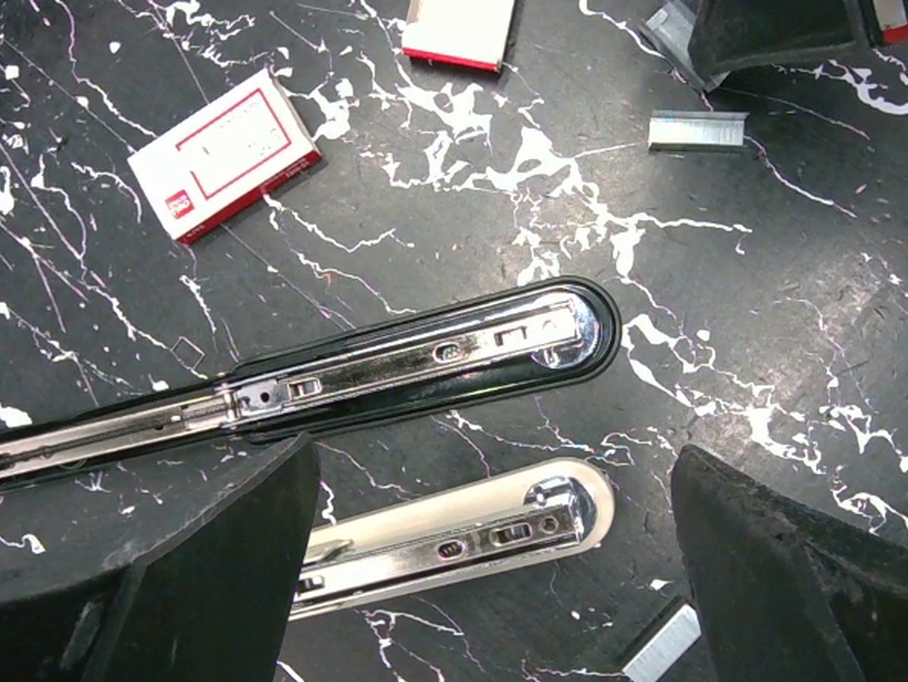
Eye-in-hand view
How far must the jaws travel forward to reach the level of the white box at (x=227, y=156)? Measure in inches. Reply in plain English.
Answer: The remaining forward travel before the fingers are even with the white box at (x=227, y=156) is 6.0 in.
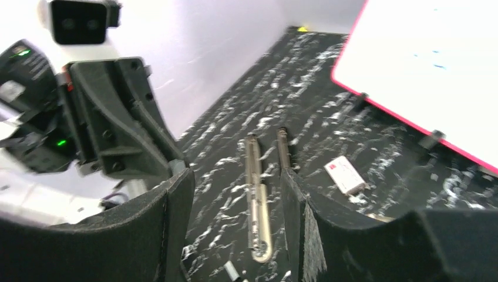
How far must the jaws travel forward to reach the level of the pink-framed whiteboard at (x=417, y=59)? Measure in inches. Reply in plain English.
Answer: The remaining forward travel before the fingers are even with the pink-framed whiteboard at (x=417, y=59) is 10.9 in.
